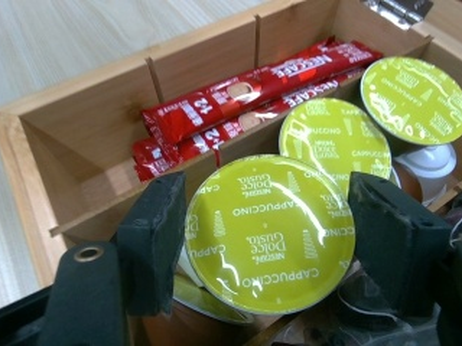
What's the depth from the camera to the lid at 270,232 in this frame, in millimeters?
The depth is 82 millimeters.
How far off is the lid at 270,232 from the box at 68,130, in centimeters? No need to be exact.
Close to 14 centimeters.
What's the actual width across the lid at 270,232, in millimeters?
The lid at 270,232: about 45 millimeters.
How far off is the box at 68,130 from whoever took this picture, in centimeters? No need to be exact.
Maybe 17 centimeters.
